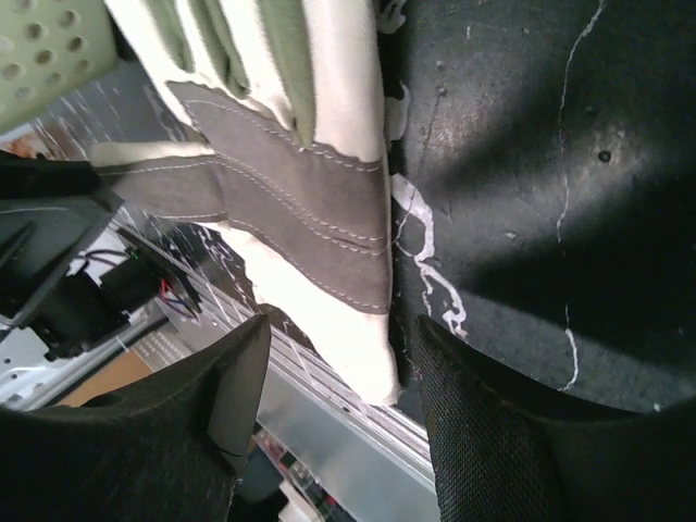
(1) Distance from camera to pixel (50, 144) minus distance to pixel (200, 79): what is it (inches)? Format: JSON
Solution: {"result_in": 17.6}
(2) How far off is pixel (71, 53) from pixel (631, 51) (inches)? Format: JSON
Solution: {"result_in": 9.3}
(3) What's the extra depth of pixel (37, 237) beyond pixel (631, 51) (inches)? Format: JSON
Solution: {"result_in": 5.4}
